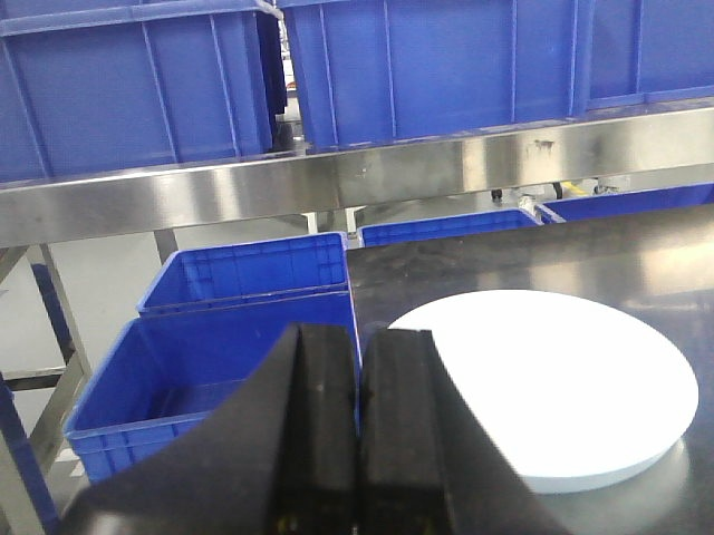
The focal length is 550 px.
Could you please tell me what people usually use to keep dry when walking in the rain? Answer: An umbrella or raincoat
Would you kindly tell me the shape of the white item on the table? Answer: It is round.
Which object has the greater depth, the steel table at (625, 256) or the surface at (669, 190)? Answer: surface at (669, 190)
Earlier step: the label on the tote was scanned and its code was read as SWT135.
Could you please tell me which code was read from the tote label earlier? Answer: The code read from the tote label was SWT135.
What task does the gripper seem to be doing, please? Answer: Handling a white dish
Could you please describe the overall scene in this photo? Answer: A dark gripper reaches in from the bottom of the view, next to a white plate or shallow dish on a shiny metal table. Behind it, blue plastic bins stand on a second metal surface, and more blue bins sit lower down near the floor.
